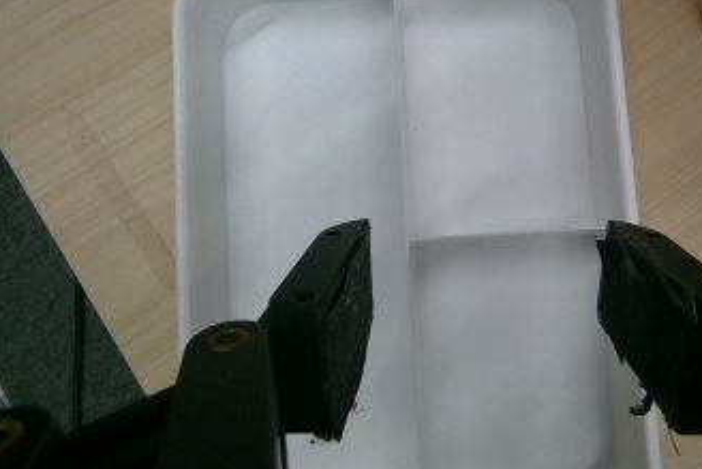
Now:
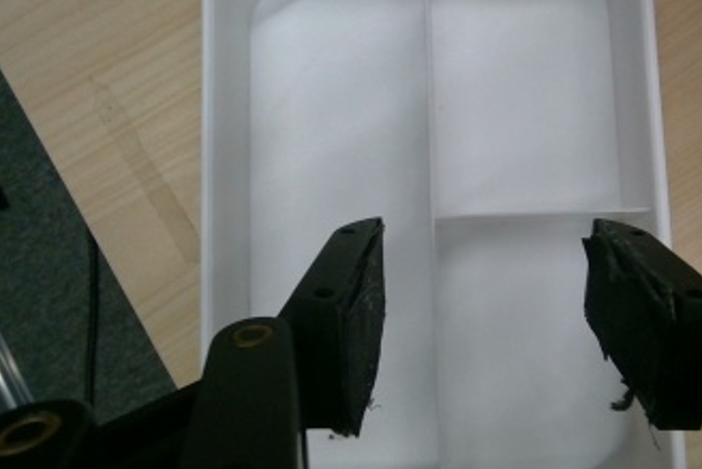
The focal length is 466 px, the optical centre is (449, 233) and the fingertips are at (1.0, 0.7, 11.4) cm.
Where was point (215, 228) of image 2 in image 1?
[190, 246]
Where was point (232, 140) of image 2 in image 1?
[206, 165]
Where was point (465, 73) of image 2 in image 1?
[437, 92]
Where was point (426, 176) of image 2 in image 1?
[401, 196]
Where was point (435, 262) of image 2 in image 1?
[412, 280]
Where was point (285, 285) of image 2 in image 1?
[264, 296]
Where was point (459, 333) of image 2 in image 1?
[439, 349]
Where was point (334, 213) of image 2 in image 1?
[311, 229]
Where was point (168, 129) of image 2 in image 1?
[142, 156]
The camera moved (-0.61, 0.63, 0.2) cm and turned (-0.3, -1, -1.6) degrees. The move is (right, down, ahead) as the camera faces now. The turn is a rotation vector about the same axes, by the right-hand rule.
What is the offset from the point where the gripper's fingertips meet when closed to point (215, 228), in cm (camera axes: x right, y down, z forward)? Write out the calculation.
Same point in image 1: (190, 246)
Lens distortion: small
With the camera's turn undone = (190, 246) rotated by (0.3, 1, 1.6) degrees = (200, 236)
Parallax in x = 200 - 215 = -15 px
Pixels from centre = 200 - 449 = -249 px
Depth = (focal length * move right - pixels from centre * move ahead) / parallax = (466 * (-0.61) - (-249) * 0.2) / (-15) = (-284.26 - (-49.8)) / (-15) = -234.46 / (-15) = 15.6 cm
Right of the camera = (x - centre x) * depth / focal length = (215 - 449) * 15.6 / 466 = -7.8 cm
Down from the camera = (y - centre y) * depth / focal length = (228 - 233) * 15.6 / 466 = -0.2 cm
Offset = (right, down, depth) - fingertips = (-7.8, -0.2, 15.6) - (1.0, 0.7, 11.4) = (-8.8, -0.9, 4.2) cm
Is that point where the fingertips would close? no
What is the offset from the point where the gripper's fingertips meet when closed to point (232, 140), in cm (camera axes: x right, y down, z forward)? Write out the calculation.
Same point in image 1: (206, 165)
Lens distortion: small
With the camera's turn undone = (206, 165) rotated by (0.3, 1, 1.6) degrees = (218, 157)
Parallax in y = 157 - 140 = 17 px
Pixels from centre = 157 - 233 = -76 px
Depth = (focal length * move down - pixels from centre * move ahead) / parallax = (466 * 0.63 - (-76) * 0.2) / 17 = (293.58 - (-15.2)) / 17 = 308.78 / 17 = 18.2 cm
Right of the camera = (x - centre x) * depth / focal length = (232 - 449) * 18.2 / 466 = -8.5 cm
Down from the camera = (y - centre y) * depth / focal length = (140 - 233) * 18.2 / 466 = -3.6 cm
Offset = (right, down, depth) - fingertips = (-8.5, -3.6, 18.2) - (1.0, 0.7, 11.4) = (-9.5, -4.3, 6.8) cm
Is that point where the fingertips would close? no
